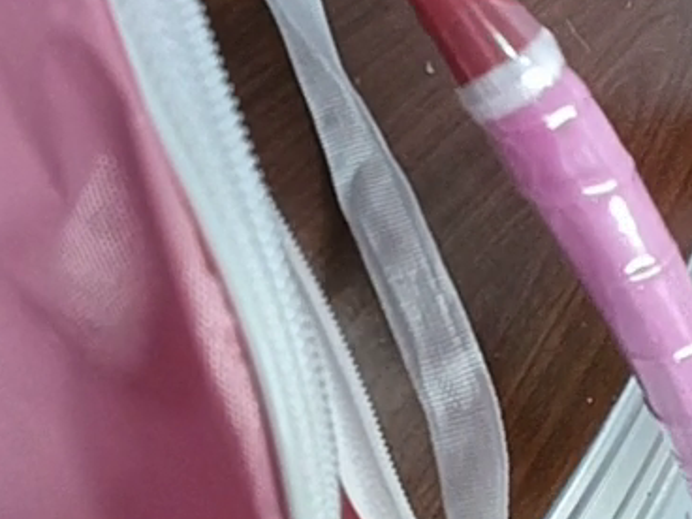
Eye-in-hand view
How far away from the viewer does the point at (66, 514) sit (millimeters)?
114 mm
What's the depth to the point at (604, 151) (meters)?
0.110 m
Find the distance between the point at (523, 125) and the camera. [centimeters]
10.9 cm
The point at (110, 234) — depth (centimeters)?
11.4 cm
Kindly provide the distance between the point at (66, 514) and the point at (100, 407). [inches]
1.0 in
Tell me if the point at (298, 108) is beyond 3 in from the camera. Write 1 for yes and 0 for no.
1
